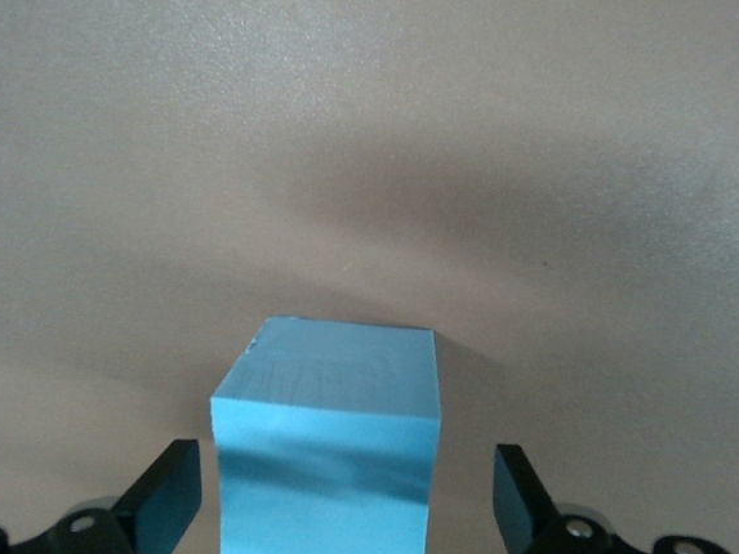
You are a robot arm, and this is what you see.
For this image, determine the depth of the blue block located at (330, 473).
A. 12.8cm
B. 6.1cm
A. 12.8cm
Does the spot at pixel (635, 148) lie farther from the camera than the spot at pixel (34, 474)?
A. Yes
B. No
B. No
Could you tell me how far apart the spot at pixel (437, 121) and the spot at pixel (635, 148) really are?
A. 12.1cm
B. 6.3cm
C. 3.3cm
B. 6.3cm
Order the spot at pixel (639, 522) and the spot at pixel (437, 121) by distance to the camera: which is closest?
A. the spot at pixel (437, 121)
B. the spot at pixel (639, 522)
A. the spot at pixel (437, 121)
What's the depth to the spot at pixel (581, 246)?
A. 24.5cm
B. 16.6cm
C. 11.3cm
D. 7.6cm
B. 16.6cm
Can you tell me whether the spot at pixel (301, 478) or the spot at pixel (85, 273) is closer to the camera?
A. the spot at pixel (301, 478)
B. the spot at pixel (85, 273)
A. the spot at pixel (301, 478)
Tell me how far it is between the blue block located at (330, 473) and the spot at pixel (581, 246).
A. 10.8cm
B. 4.8cm
C. 7.2cm
D. 3.2cm
A. 10.8cm
